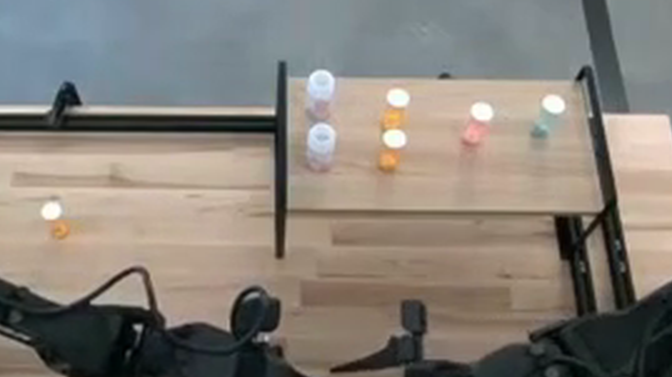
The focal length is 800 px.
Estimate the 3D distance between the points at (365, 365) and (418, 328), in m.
0.066
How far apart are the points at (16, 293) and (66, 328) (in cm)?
5.5
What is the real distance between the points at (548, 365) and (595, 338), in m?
0.092
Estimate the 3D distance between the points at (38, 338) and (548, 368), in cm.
44.6
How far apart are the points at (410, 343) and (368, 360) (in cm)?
4.7
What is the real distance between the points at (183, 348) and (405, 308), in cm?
22.9
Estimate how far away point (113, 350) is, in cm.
74.6
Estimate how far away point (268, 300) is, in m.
0.829
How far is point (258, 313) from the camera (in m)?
0.826
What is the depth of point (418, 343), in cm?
79.6
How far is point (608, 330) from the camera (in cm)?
73.0
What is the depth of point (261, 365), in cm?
75.9
